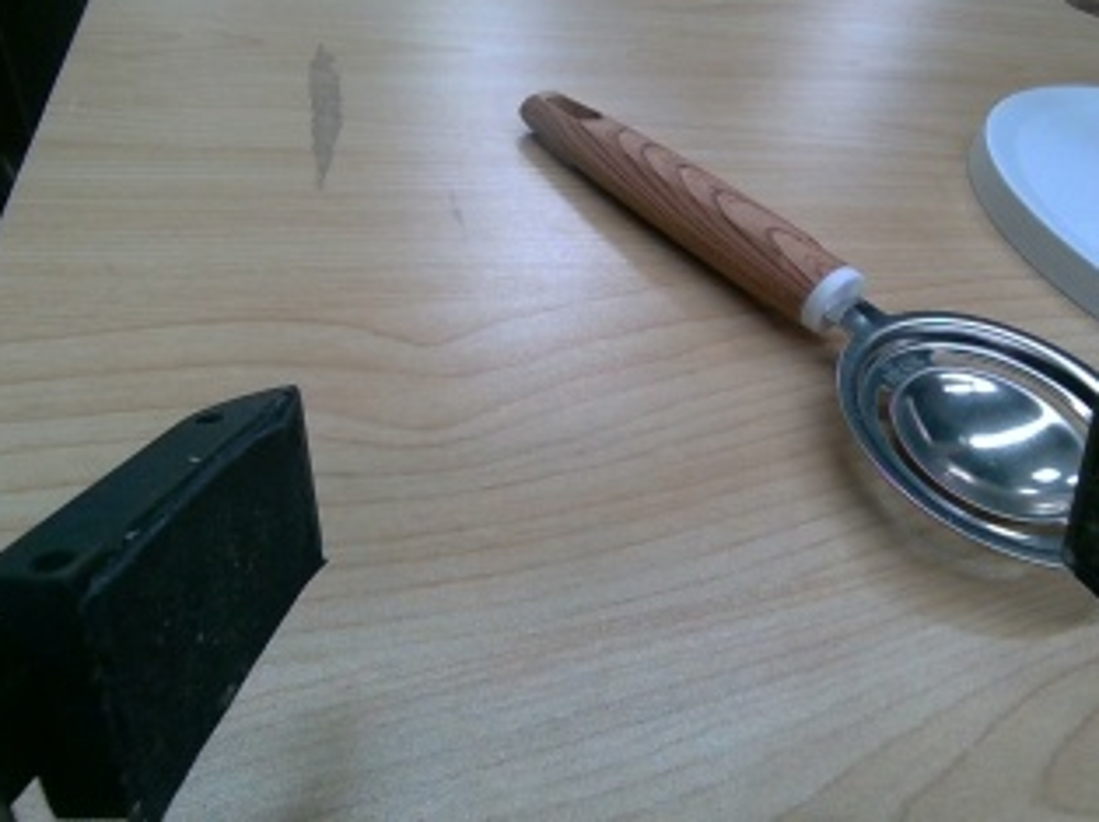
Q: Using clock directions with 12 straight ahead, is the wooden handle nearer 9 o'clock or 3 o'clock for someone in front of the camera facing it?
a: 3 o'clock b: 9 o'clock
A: b
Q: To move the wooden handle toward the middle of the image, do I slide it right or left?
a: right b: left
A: b
